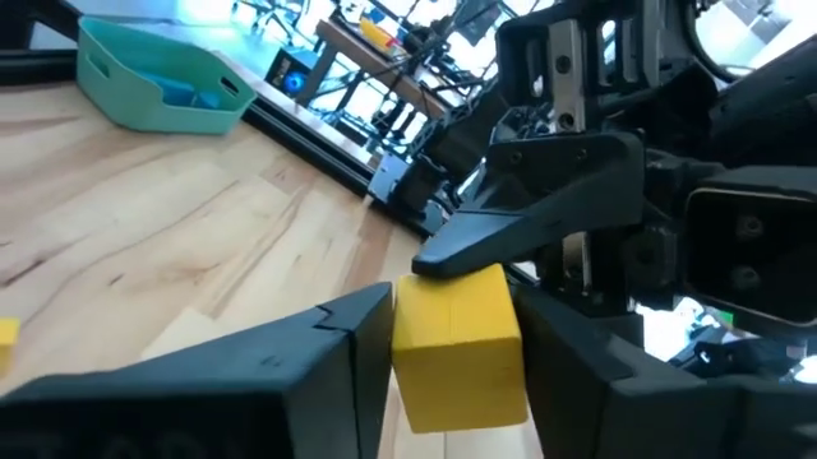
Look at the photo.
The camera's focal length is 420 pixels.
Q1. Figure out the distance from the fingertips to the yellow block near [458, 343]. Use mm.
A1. 20 mm

